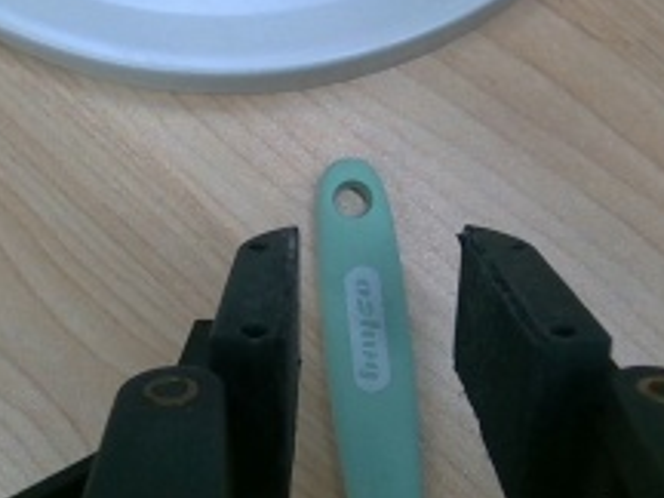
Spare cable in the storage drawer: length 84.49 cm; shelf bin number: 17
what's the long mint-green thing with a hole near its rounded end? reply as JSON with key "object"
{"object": "utensil handle"}
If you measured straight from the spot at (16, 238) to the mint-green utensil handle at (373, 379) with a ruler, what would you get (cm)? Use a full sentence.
A string stretched from the spot at (16, 238) to the mint-green utensil handle at (373, 379) would measure 7.9 cm.
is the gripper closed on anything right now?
No, the jaws are open and not touching anything between them.
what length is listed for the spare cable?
84.49 cm
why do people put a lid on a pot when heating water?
A lid keeps the heat in so the water boils faster.
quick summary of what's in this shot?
Two black gripper jaws sit on either side of a light green handle on a wood-grain surface, with the edge of a pale, round, plate-like object at the top.
